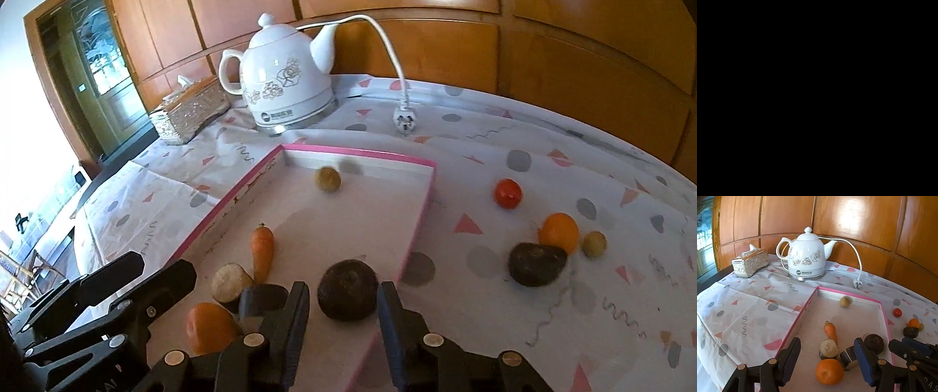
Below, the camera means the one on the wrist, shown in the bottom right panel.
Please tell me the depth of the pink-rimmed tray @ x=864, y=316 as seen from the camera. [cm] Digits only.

26.3

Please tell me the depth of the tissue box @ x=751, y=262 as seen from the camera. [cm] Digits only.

42.9

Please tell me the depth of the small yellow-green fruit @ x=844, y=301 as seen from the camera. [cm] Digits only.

28.5

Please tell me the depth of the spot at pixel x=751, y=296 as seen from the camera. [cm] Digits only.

31.5

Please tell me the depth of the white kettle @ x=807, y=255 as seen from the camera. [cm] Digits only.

36.5

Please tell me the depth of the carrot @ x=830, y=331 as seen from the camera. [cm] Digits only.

20.1

